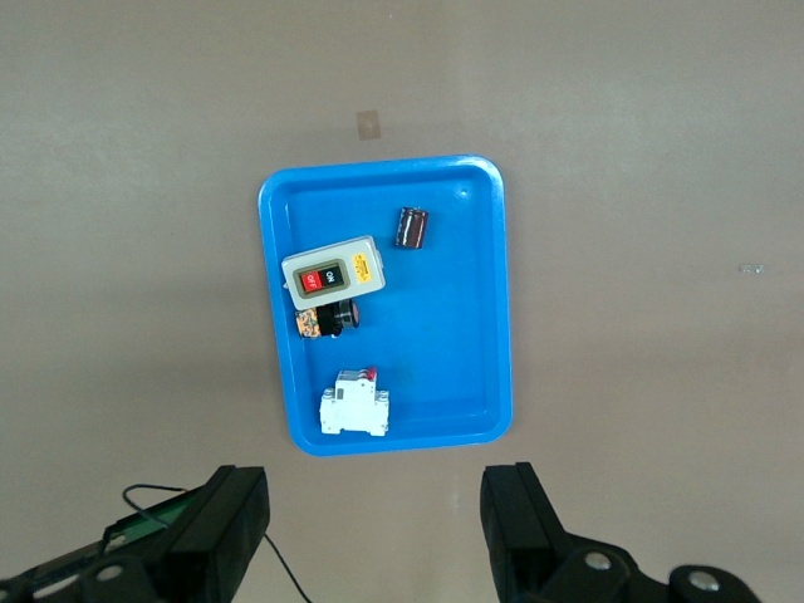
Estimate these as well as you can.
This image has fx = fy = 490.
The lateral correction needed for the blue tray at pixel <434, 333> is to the right.
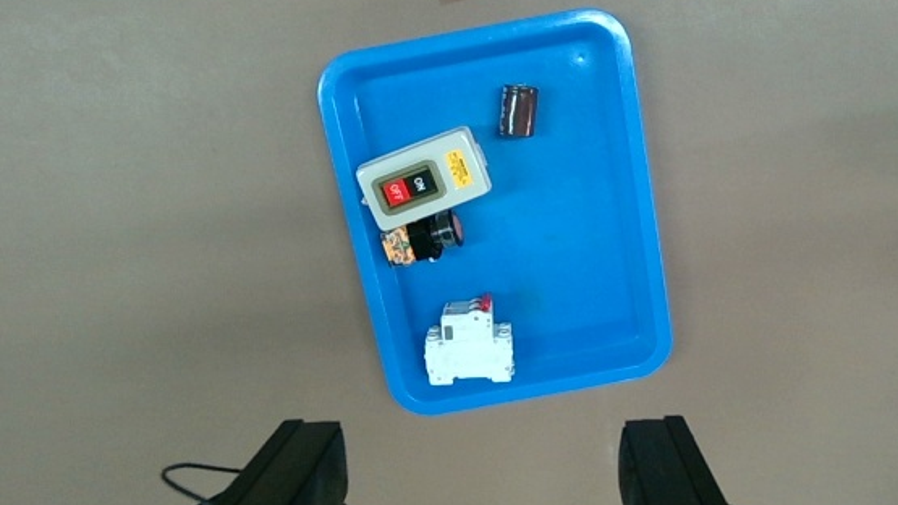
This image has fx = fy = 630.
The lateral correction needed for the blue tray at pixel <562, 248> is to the right.
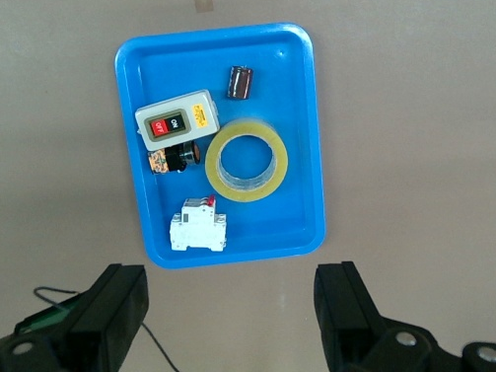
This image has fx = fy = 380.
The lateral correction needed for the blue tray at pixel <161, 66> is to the left.
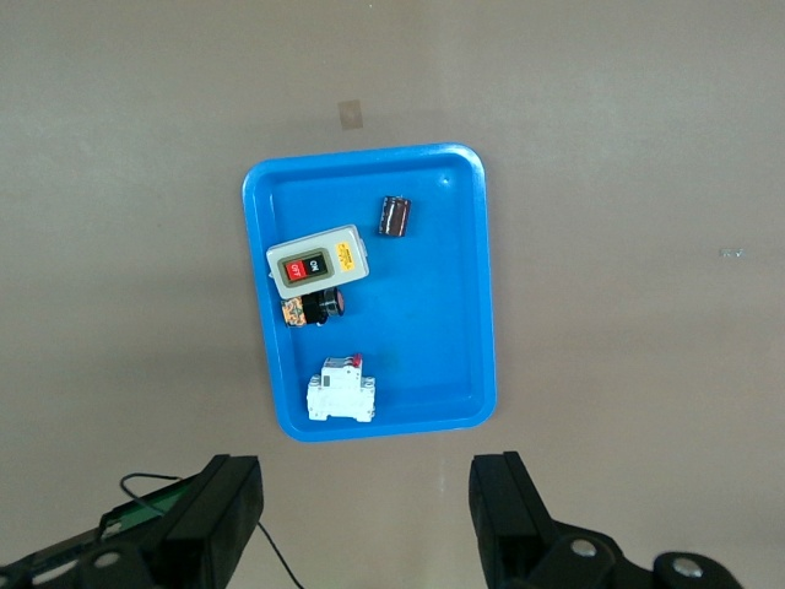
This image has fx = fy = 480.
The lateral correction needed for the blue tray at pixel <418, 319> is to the right.
